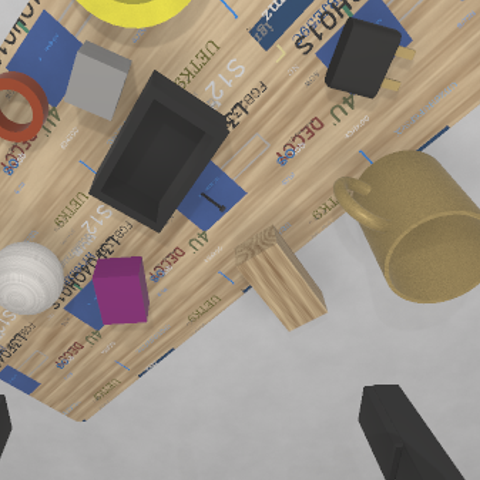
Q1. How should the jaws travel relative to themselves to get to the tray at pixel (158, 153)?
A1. Left 1.7 cm, up 0.1 cm, forward 32.8 cm.

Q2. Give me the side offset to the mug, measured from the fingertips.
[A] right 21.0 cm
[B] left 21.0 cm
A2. [A] right 21.0 cm

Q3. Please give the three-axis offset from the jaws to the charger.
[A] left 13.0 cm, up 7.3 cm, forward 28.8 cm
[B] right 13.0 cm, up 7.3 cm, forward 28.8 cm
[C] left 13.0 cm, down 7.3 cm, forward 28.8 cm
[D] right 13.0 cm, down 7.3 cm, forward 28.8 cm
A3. [B] right 13.0 cm, up 7.3 cm, forward 28.8 cm

